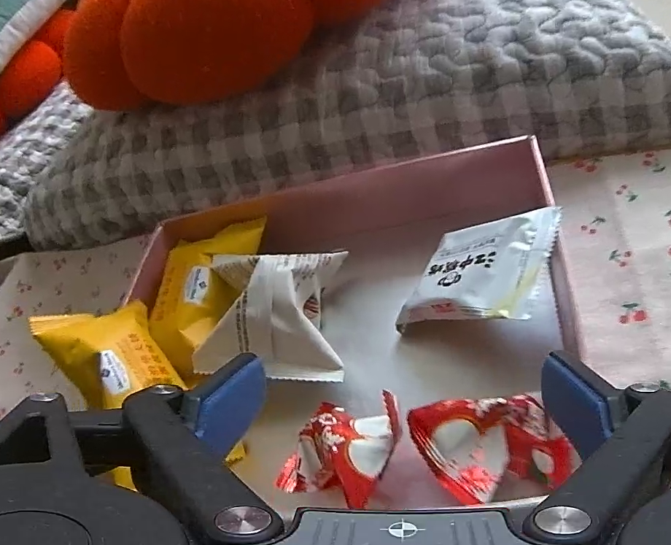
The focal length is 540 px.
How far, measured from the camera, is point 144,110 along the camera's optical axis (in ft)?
1.43

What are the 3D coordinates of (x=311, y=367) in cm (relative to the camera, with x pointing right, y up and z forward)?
(-1.2, -4.7, 26.6)

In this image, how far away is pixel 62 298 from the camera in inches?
17.47

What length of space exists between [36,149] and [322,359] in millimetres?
509

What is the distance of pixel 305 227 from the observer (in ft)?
1.13

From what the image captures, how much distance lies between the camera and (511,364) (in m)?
0.25

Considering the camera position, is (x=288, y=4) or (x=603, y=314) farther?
(x=288, y=4)

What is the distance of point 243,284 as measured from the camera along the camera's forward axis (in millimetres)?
296

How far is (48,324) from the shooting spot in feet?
0.89

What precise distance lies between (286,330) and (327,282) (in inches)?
2.04

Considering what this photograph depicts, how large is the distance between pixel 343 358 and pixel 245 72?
199 millimetres

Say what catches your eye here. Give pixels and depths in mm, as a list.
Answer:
- red packets (426, 445): 200 mm

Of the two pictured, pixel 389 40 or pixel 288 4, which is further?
pixel 389 40

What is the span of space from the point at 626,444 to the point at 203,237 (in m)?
0.32

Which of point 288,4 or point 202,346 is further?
point 288,4

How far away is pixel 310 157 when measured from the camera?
37.4cm

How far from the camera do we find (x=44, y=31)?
2.197ft

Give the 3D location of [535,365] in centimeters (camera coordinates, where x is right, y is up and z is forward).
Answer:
(9.3, -4.5, 24.2)
